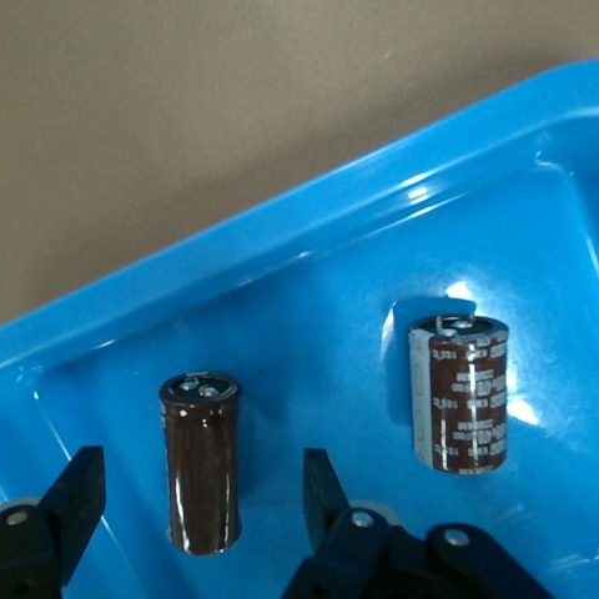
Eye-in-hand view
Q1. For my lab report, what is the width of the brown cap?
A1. 1.0 inches.

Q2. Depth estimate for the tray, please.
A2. 5.7 inches.

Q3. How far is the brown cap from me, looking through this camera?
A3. 6.6 inches.

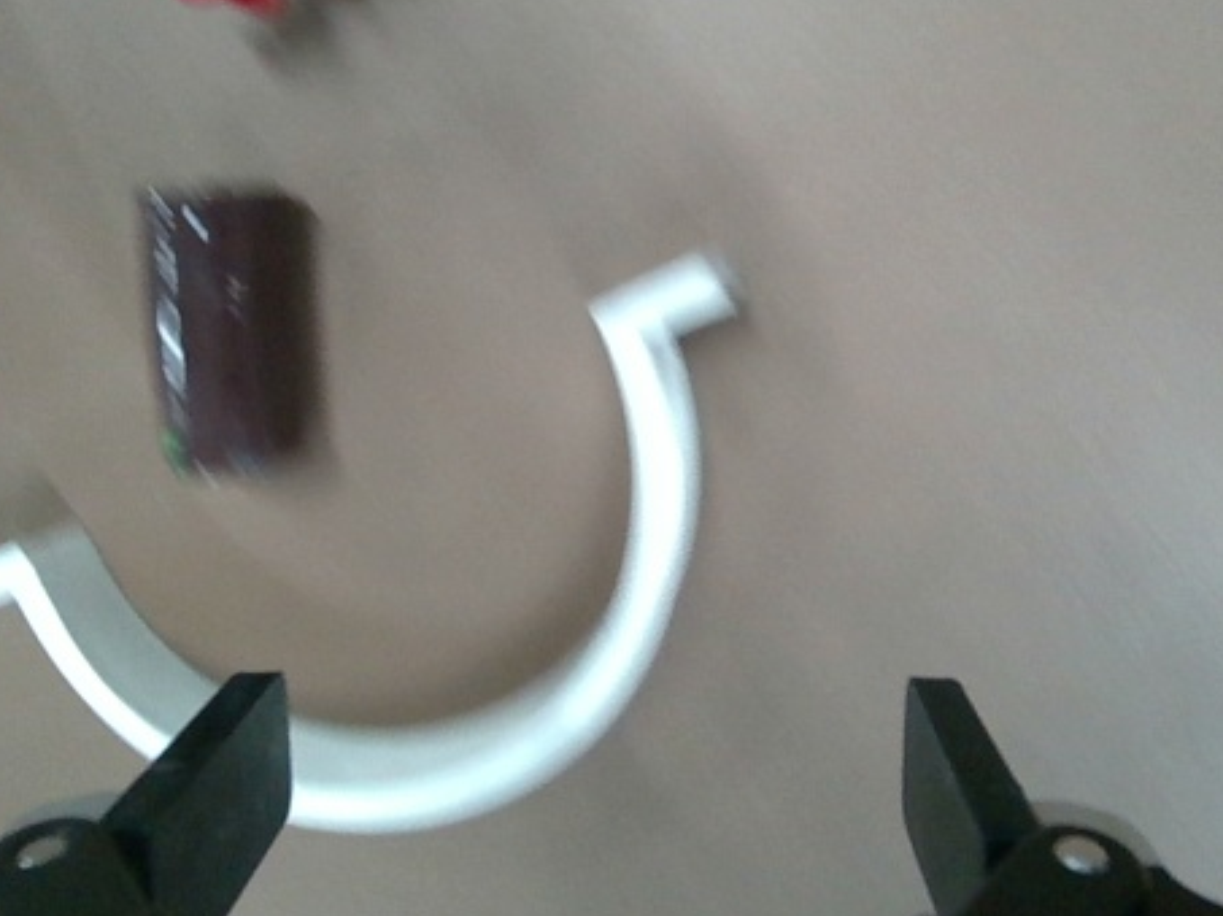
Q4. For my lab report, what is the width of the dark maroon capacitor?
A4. 1.4 inches.

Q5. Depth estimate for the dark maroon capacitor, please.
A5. 8.8 inches.

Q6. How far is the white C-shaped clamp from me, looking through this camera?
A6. 8.4 inches.

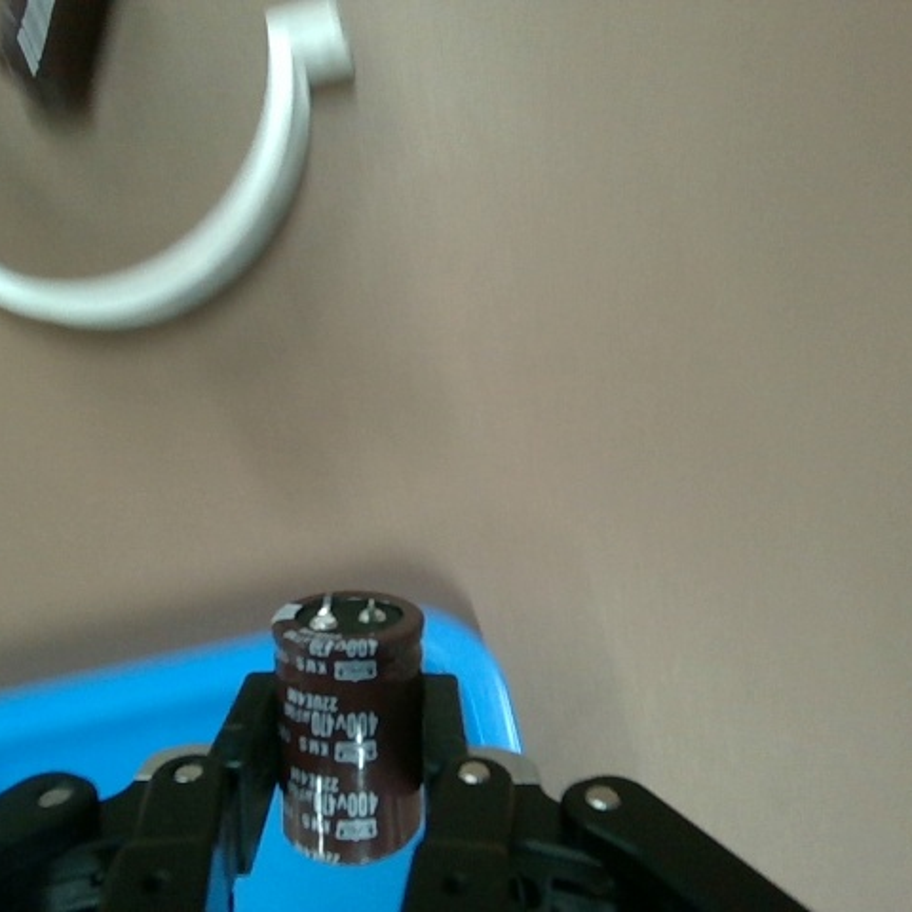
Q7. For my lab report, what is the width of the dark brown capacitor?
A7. 1.1 inches.

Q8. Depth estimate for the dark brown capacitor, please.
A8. 5.2 inches.

